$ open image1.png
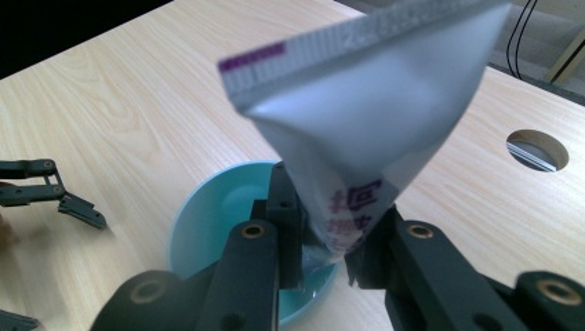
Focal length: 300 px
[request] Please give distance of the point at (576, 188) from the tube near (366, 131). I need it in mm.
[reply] 311
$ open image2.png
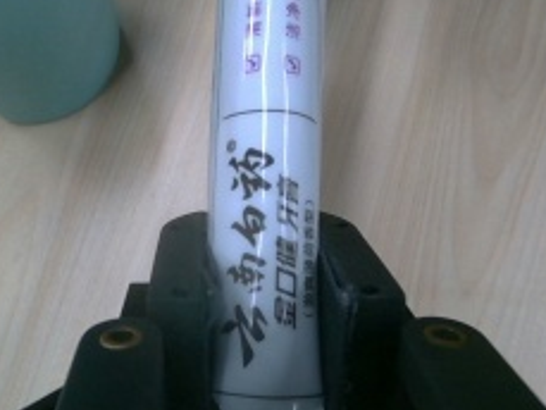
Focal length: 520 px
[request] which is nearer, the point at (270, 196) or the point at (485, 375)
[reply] point at (485, 375)
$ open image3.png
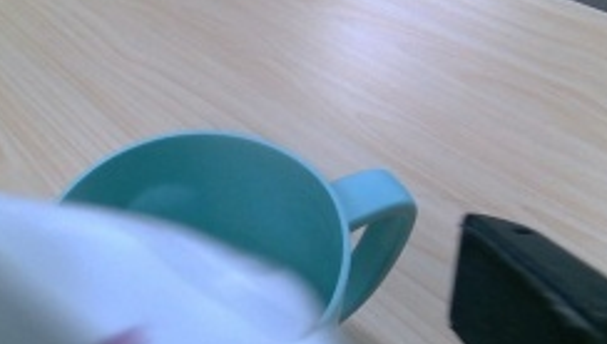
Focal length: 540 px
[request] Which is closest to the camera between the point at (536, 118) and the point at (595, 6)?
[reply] point at (536, 118)
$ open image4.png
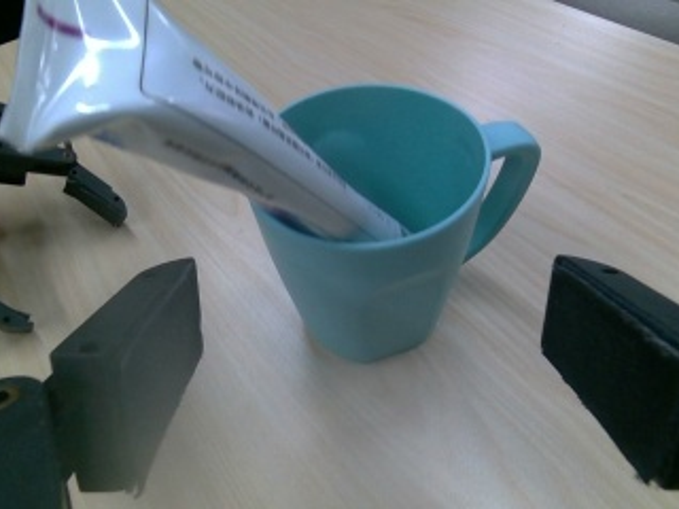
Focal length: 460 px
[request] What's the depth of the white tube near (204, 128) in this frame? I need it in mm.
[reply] 100
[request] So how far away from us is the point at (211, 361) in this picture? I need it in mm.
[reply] 229
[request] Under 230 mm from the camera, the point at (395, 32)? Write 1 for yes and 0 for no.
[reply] 0
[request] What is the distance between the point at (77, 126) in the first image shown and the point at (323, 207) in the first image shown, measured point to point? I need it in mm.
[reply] 393
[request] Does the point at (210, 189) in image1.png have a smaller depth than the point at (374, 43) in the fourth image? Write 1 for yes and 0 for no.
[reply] 1
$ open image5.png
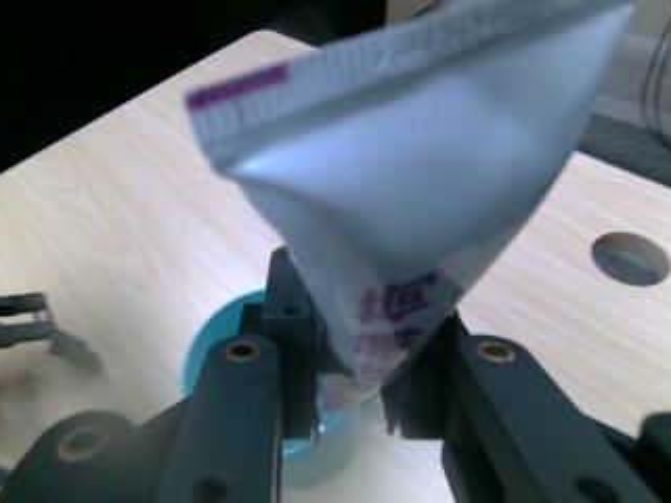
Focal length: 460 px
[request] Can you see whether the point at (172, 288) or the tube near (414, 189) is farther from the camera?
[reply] point at (172, 288)
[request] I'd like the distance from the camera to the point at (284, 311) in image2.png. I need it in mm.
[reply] 89
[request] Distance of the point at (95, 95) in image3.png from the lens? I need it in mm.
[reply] 334
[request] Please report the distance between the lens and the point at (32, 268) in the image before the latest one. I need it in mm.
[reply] 276
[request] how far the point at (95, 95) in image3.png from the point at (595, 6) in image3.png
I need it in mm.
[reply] 1412
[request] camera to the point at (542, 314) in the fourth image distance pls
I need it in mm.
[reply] 233
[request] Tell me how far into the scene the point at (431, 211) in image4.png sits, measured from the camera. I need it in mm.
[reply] 213
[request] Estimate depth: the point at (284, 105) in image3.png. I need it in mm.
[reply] 328
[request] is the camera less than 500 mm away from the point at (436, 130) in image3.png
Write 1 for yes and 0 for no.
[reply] 1
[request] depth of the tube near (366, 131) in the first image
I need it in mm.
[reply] 47
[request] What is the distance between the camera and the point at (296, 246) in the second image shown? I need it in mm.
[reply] 92
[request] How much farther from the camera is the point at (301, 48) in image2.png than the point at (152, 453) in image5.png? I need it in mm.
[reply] 39
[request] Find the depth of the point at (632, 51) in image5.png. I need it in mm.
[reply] 1289
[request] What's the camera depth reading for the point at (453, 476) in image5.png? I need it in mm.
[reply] 75
